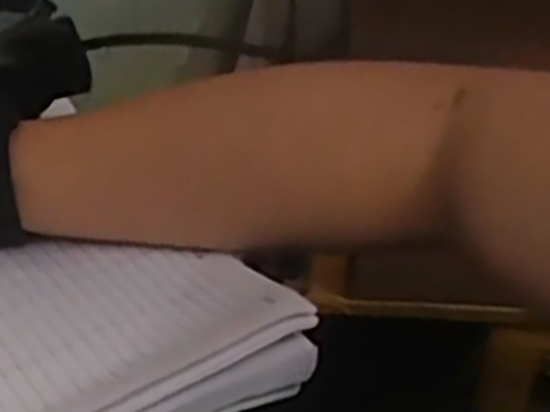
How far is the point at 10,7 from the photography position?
0.624 metres

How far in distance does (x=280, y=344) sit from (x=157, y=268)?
0.068m

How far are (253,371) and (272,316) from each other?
2.1 centimetres

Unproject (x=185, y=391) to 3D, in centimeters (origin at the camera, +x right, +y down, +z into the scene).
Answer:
(-3.1, 6.4, 34.0)

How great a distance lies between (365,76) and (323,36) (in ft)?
2.805

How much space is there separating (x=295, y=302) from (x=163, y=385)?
0.202 ft

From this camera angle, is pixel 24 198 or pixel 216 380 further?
pixel 24 198

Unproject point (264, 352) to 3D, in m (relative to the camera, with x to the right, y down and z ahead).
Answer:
(-0.004, 0.053, 0.358)

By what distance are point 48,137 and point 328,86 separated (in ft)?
0.367

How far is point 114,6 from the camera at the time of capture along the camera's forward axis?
41.35 inches

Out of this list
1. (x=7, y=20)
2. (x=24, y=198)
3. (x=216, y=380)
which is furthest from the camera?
(x=7, y=20)

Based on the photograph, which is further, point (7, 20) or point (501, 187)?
point (7, 20)

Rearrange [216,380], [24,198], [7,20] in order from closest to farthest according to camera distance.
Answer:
[216,380]
[24,198]
[7,20]

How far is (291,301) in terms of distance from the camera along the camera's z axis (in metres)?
0.369

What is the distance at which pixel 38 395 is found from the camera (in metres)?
0.341

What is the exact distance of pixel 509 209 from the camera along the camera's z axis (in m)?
0.401

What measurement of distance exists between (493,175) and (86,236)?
164 millimetres

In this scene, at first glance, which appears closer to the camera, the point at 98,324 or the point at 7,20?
the point at 98,324

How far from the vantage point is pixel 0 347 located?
1.179ft

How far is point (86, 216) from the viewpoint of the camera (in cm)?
39.6

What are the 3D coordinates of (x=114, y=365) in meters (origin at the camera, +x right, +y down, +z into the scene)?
(-0.058, 0.058, 0.352)

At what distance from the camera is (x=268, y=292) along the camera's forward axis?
0.380 metres

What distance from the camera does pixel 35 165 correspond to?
381mm
